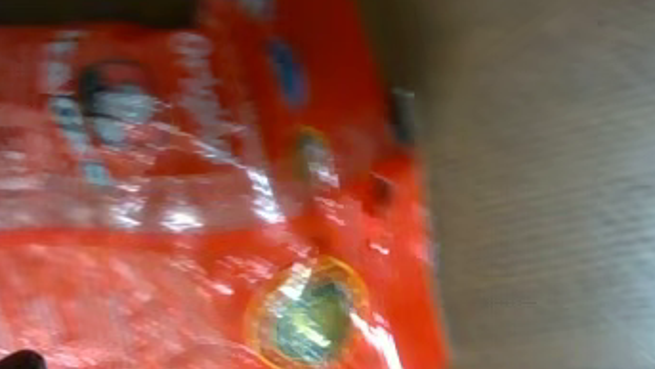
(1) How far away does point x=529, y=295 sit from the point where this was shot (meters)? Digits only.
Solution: 0.157
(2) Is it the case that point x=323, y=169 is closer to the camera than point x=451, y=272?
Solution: Yes
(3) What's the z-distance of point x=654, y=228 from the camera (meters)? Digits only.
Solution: 0.144
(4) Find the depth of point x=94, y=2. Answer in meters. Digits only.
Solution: 0.148
